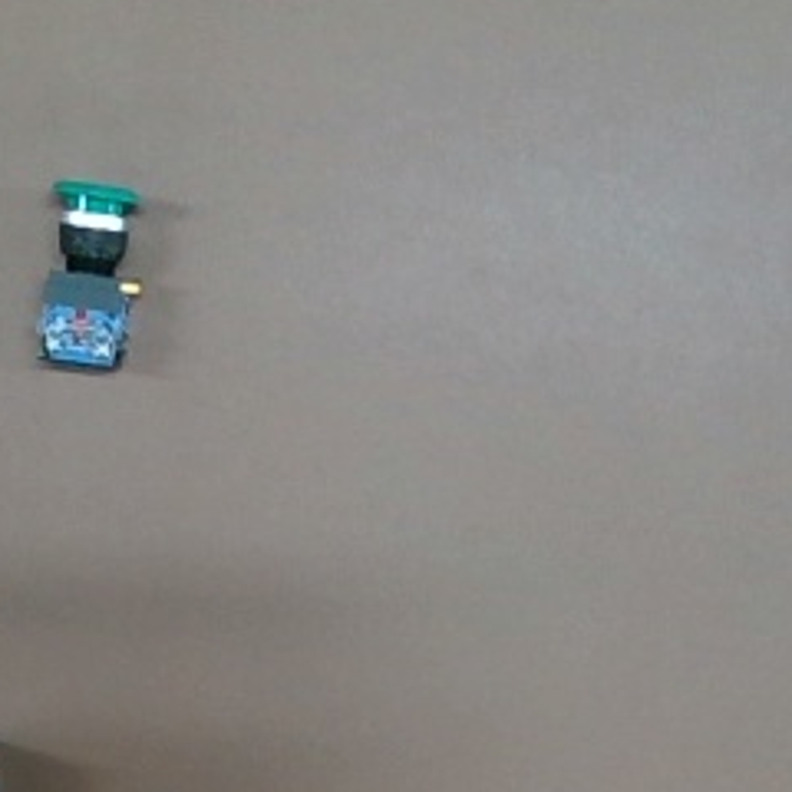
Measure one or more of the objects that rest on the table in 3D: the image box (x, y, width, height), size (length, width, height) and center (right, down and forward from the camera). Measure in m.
1. small blue electronic component: [36, 178, 103, 192], [0.078, 0.038, 0.026], [-0.132, -0.051, 0.576] m

